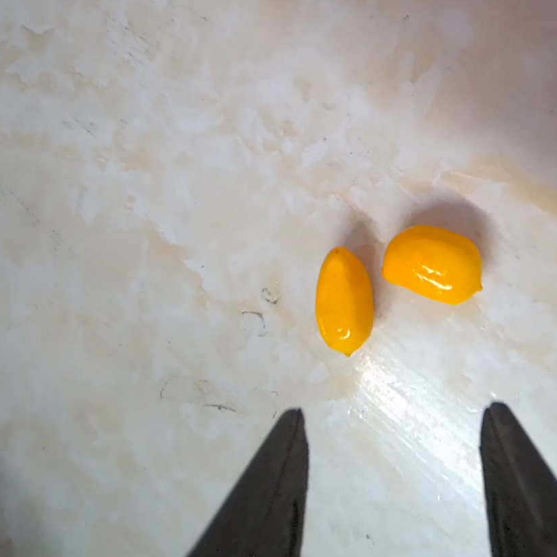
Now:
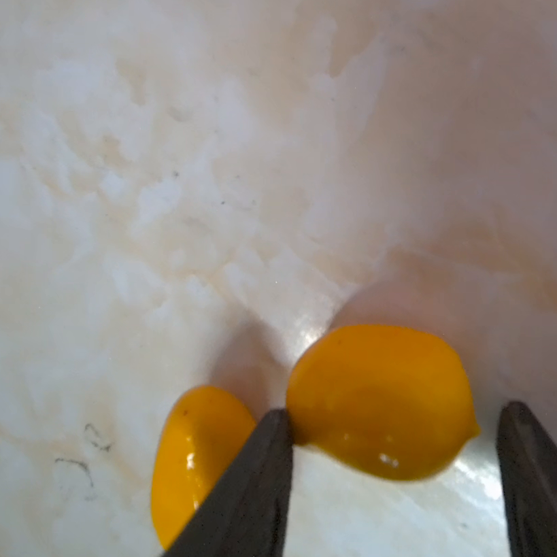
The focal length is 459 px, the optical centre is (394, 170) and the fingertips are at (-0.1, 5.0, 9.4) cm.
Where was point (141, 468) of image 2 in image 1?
[295, 312]
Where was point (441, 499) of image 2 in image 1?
[471, 312]
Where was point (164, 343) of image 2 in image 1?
[314, 234]
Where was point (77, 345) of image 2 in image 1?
[260, 240]
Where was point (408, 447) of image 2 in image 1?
[453, 285]
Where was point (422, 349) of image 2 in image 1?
[455, 236]
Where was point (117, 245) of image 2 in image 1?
[288, 180]
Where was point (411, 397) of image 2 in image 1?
[452, 259]
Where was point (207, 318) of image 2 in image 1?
[338, 218]
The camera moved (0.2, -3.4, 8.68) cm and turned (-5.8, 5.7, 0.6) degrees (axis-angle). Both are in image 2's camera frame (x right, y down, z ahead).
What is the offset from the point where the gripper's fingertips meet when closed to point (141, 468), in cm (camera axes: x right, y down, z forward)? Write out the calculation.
Same point in image 1: (295, 312)
Lens distortion: small
With the camera's turn undone = (295, 312) rotated by (5.8, -5.7, -0.6) degrees = (251, 267)
Parallax in y = 267 - 468 = -201 px
Pixels from centre = 267 - 170 = 97 px
Depth = (focal length * move down - pixels from centre * move ahead) / parallax = (459 * (-3.4) - 97 * 8.68) / (-201) = (-1560.6 - 841.96) / (-201) = -2402.56 / (-201) = 12.0 cm
Right of the camera ≈ -6.6 cm
Down from the camera ≈ 7.4 cm
From the fingertips = (right, down, depth) - fingertips = (-6.6, 7.4, 12.0) - (-0.1, 5.0, 9.4) = (-6.5, 2.4, 2.6) cm
Between the fingers? no
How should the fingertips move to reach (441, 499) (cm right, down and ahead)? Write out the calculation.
Same point in image 1: (471, 312)
Lens distortion: small
With the camera's turn undone = (471, 312) rotated by (5.8, -5.7, -0.6) degrees = (424, 261)
Parallax in y = 261 - 499 = -238 px
Pixels from centre = 261 - 170 = 91 px
Depth = (focal length * move down - pixels from centre * move ahead) / parallax = (459 * (-3.4) - 91 * 8.68) / (-238) = (-1560.6 - 789.88) / (-238) = -2350.48 / (-238) = 9.9 cm
Right of the camera ≈ 1.0 cm
Down from the camera ≈ 6.7 cm
From the fingertips = (right, down, depth) - fingertips = (1.0, 6.7, 9.9) - (-0.1, 5.0, 9.4) = (1.1, 1.7, 0.5) cm
Between the fingers? maybe
